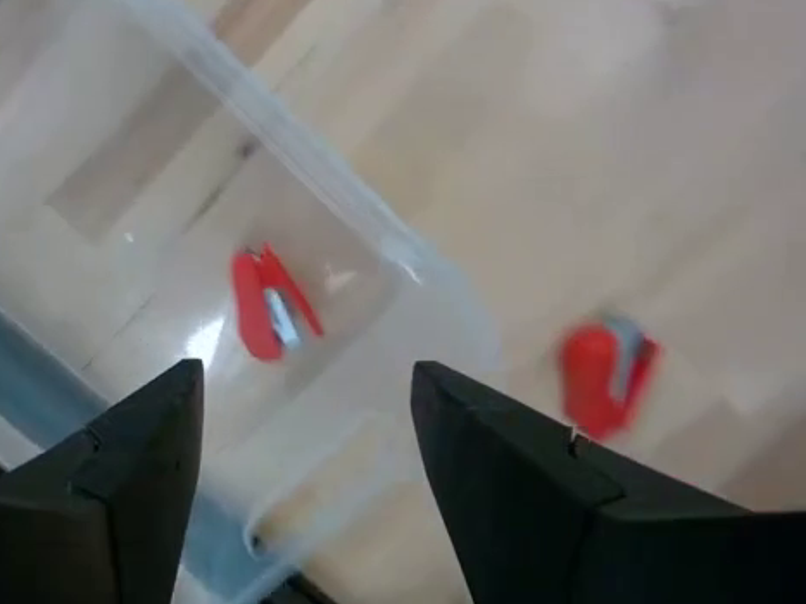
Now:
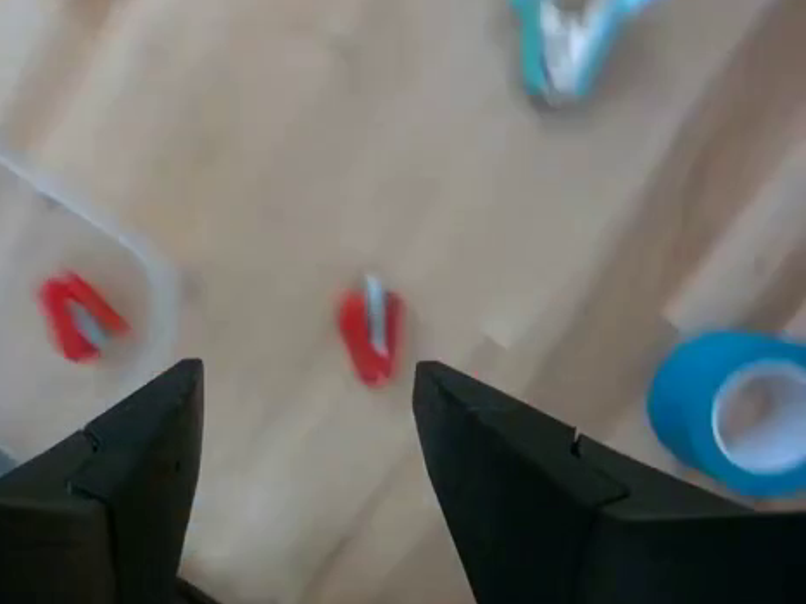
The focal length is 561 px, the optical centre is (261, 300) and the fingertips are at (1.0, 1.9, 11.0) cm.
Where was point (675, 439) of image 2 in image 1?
out of view
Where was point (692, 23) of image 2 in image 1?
out of view
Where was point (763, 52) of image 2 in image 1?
out of view
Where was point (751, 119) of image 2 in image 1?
out of view
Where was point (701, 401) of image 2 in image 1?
out of view
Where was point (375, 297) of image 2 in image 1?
[624, 338]
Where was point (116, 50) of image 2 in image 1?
out of view
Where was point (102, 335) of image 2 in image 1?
[294, 332]
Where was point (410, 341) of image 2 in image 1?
[654, 391]
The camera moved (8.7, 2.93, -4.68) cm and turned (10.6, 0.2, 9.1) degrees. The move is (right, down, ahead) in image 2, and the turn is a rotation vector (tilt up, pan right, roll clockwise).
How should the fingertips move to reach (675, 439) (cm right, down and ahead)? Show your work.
In image 1: out of view, so can't triangulate
Depth ≈ 22.8 cm
Right of the camera ≈ 17.1 cm
Down from the camera ≈ 5.7 cm
Offset = (right, down, depth) − fingertips = (17.1, 5.7, 22.8) − (1.0, 1.9, 11.0) = (16.1, 3.8, 11.8) cm
Would closing now pinch that exact spot? no
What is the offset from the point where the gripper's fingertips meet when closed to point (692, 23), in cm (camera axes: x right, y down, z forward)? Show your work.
In image 1: out of view, so can't triangulate
Depth ≈ 22.7 cm
Right of the camera ≈ 17.7 cm
Down from the camera ≈ -11.4 cm
Offset = (right, down, depth) − fingertips = (17.7, -11.4, 22.7) − (1.0, 1.9, 11.0) = (16.7, -13.3, 11.7) cm
Would closing now pinch that exact spot? no
